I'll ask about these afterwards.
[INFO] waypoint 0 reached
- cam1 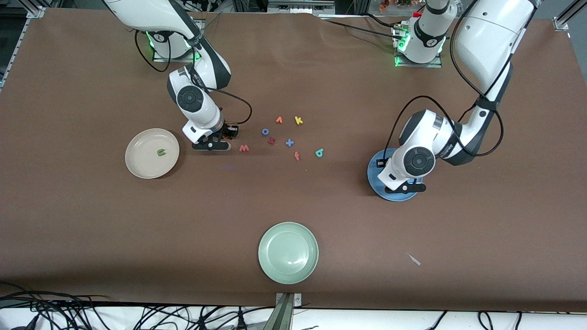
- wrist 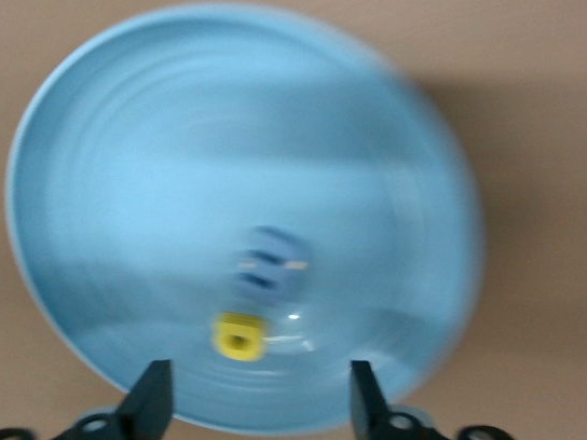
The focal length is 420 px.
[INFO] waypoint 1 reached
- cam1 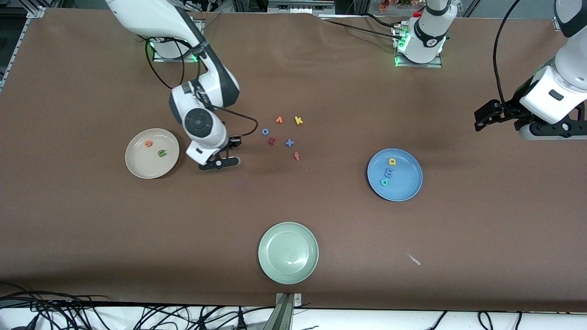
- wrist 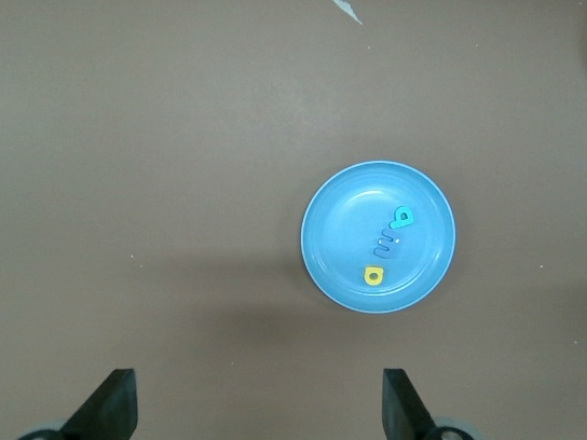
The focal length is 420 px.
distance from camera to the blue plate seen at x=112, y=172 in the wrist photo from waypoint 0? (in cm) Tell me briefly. About 18.5 centimeters from the camera.
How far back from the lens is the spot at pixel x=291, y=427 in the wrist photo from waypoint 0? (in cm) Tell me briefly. About 20.8 centimeters from the camera.
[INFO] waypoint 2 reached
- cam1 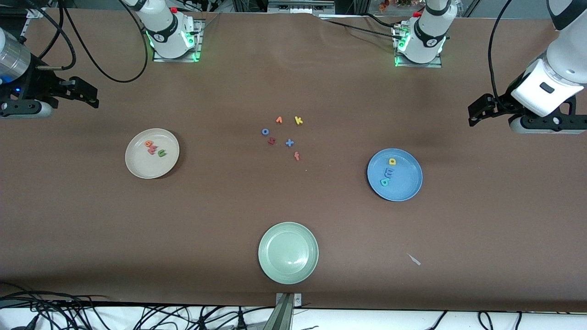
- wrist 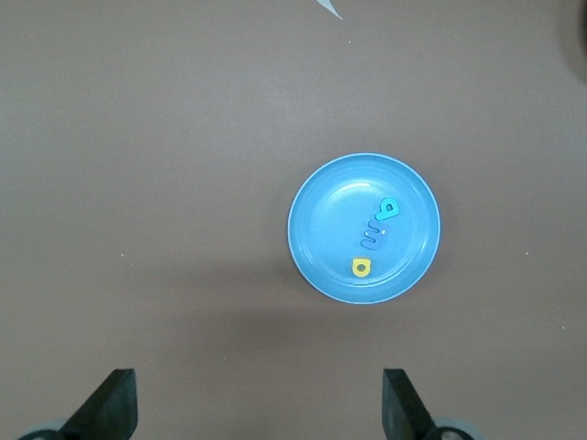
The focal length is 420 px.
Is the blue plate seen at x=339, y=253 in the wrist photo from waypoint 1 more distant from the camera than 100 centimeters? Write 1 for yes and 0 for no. 0
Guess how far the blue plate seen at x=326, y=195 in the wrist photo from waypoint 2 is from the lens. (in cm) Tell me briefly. Its depth is about 55.1 centimeters.
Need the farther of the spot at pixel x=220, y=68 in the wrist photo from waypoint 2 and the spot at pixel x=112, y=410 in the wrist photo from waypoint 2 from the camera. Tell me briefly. The spot at pixel x=220, y=68 in the wrist photo from waypoint 2 is deeper.
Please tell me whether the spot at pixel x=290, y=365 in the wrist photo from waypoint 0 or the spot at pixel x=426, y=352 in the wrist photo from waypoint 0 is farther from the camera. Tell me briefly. That would be the spot at pixel x=290, y=365 in the wrist photo from waypoint 0.
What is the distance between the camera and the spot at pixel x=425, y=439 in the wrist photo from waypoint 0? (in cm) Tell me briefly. About 10.7 centimeters.
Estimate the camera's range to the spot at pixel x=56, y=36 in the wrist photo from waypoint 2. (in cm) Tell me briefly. I'd estimate 53.5 centimeters.
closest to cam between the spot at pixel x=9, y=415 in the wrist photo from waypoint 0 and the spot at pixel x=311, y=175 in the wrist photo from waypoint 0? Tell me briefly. That's the spot at pixel x=311, y=175 in the wrist photo from waypoint 0.
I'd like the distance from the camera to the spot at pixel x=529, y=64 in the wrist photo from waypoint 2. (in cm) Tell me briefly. Depth: 54.4 centimeters.
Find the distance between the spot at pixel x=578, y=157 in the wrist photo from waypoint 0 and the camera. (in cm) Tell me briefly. Around 16.8 centimeters.
